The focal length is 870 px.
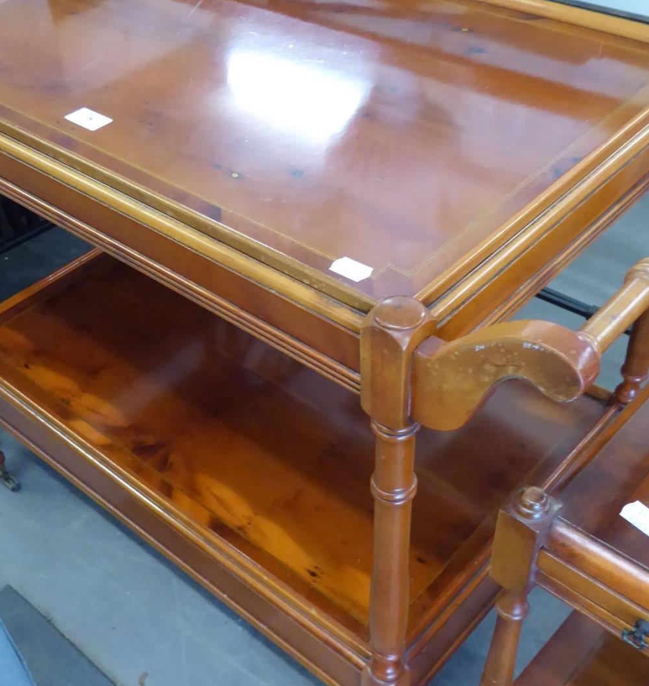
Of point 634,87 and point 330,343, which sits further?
point 634,87

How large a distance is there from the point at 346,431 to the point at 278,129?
52 centimetres

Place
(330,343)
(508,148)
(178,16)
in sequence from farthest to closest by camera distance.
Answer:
(178,16)
(508,148)
(330,343)

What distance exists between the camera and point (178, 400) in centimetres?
131

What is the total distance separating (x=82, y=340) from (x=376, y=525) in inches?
31.0

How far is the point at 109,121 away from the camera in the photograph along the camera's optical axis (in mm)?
898

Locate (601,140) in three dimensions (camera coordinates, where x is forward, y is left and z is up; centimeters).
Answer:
(83, -26, 19)

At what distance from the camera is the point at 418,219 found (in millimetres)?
757

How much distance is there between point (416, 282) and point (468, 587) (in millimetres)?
486

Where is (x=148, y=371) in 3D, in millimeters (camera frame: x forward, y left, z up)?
(1370, 279, -45)

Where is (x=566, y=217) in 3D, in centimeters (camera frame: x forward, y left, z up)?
(78, -21, 11)

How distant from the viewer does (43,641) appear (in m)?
1.32

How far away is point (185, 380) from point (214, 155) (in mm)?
569

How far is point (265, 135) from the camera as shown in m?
0.87

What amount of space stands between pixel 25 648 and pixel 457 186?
0.99m

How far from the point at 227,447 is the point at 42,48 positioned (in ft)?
1.91

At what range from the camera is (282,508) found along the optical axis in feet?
3.74

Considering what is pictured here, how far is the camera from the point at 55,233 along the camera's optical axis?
2.13 metres

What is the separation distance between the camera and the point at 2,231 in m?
2.12

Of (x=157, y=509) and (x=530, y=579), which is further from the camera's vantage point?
(x=157, y=509)

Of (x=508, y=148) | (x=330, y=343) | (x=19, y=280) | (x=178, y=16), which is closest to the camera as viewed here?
(x=330, y=343)

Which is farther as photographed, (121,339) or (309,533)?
(121,339)

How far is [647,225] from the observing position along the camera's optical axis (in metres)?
2.06
